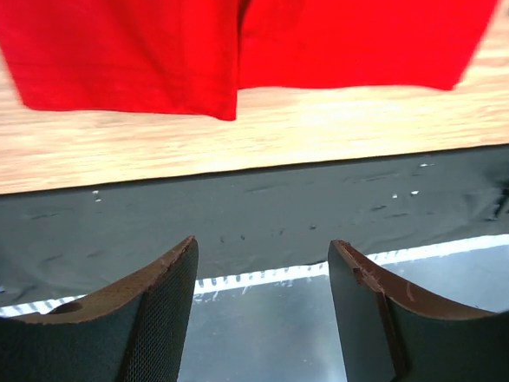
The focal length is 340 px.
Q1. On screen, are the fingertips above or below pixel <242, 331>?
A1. above

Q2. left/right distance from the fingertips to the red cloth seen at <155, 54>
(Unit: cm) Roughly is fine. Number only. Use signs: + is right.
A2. -5

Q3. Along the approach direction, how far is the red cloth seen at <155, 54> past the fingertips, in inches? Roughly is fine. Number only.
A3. 3

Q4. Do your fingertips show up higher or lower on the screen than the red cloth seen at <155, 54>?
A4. lower

